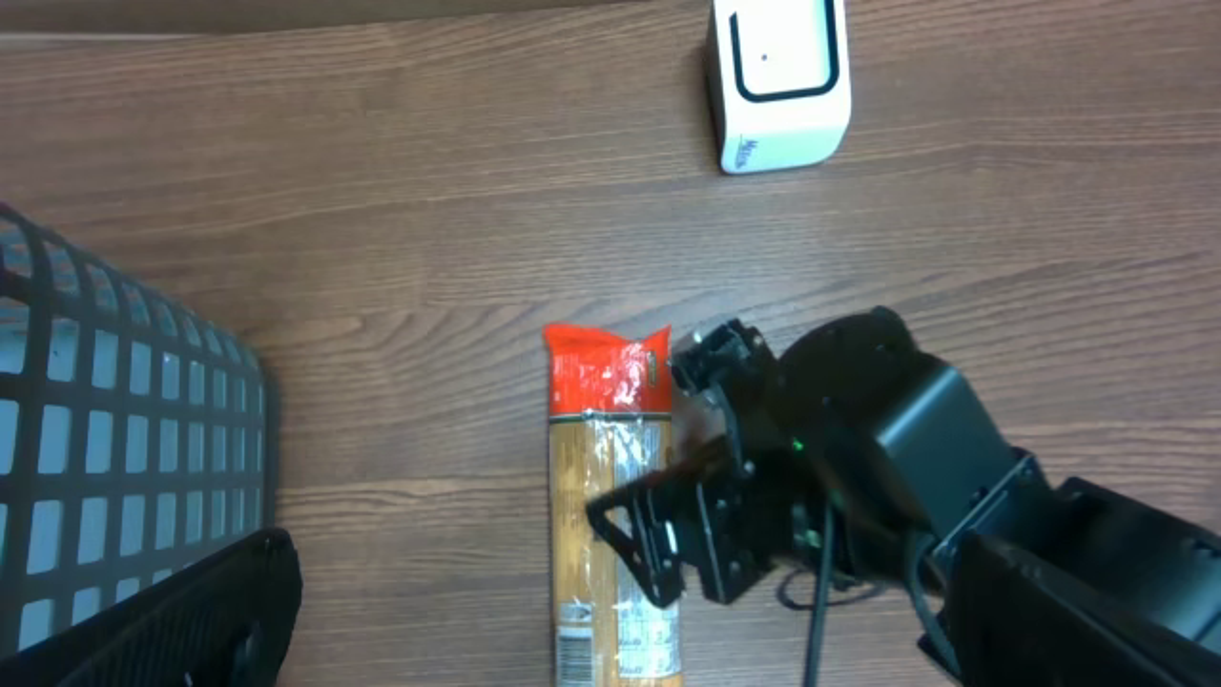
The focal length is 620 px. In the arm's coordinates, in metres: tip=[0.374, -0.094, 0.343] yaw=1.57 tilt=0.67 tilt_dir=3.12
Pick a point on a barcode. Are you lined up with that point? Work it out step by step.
Barcode: at (575, 640)
Going straight down, the gripper lands at: (607, 506)
Error right in the image ≈ -0.021 m
Error up in the image ≈ -0.086 m
Image right, in the arm's axes = (cos(yaw), sin(yaw)) = (cos(1.57), sin(1.57)) = (0.001, 1.000)
Image up, in the arm's axes = (-sin(yaw), cos(yaw)) = (-1.000, 0.001)
Move = error right × image right + error up × image up = -0.021 × (0.001, 1.000) + (-0.086) × (-1.000, 0.001) = (0.086, -0.021) m
New position = tip + move = (0.374, -0.094) + (0.086, -0.021) = (0.460, -0.115) m
Length of the move = √(0.086² + (-0.021)²) = 0.089 m
Lined up (within 0.02 m)? 0.089 ≥ 0.02, so no
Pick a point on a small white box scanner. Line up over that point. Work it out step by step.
Small white box scanner: at (777, 39)
Going straight down, the gripper lands at: (607, 506)
Error right in the image ≈ 0.114 m
Error up in the image ≈ 0.312 m
Image right, in the arm's axes = (cos(yaw), sin(yaw)) = (cos(1.57), sin(1.57)) = (0.001, 1.000)
Image up, in the arm's axes = (-sin(yaw), cos(yaw)) = (-1.000, 0.001)
Move = error right × image right + error up × image up = 0.114 × (0.001, 1.000) + 0.312 × (-1.000, 0.001) = (-0.312, 0.114) m
New position = tip + move = (0.374, -0.094) + (-0.312, 0.114) = (0.062, 0.020) m
Length of the move = √((-0.312)² + 0.114²) = 0.332 m
Lined up already (within 0.02 m)? 0.332 ≥ 0.02, so no
